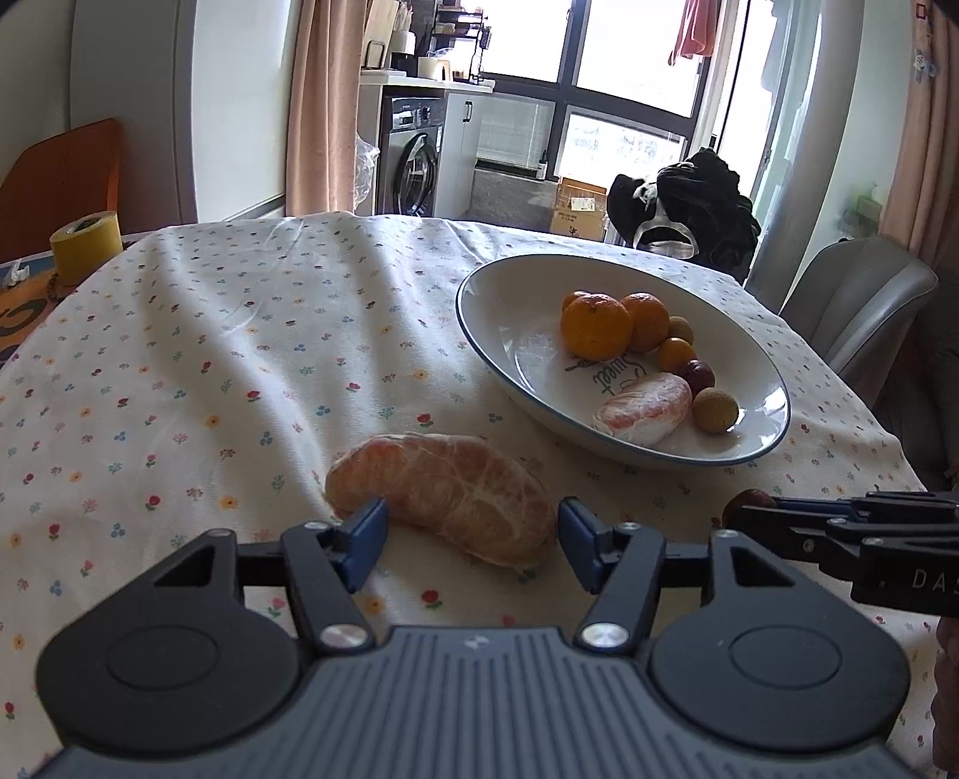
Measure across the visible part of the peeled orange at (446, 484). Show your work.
Physical size ≈ 3.9 cm
Endpoints: (431, 533), (461, 436)
Apparent size = √((461 - 431)² + (533 - 436)²) = 102 px
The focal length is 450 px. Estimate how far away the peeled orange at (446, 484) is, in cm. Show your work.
Distance from the camera = focal length · physical size / apparent size = 450 · 3.9 / 102 = 17.2 cm
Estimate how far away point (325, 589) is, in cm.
7.1
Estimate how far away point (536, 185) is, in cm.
251.6
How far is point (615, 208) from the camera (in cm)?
110.1
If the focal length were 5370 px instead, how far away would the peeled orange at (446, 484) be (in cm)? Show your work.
Distance from the camera = focal length · physical size / apparent size = 5370 · 3.9 / 102 = 205.3 cm
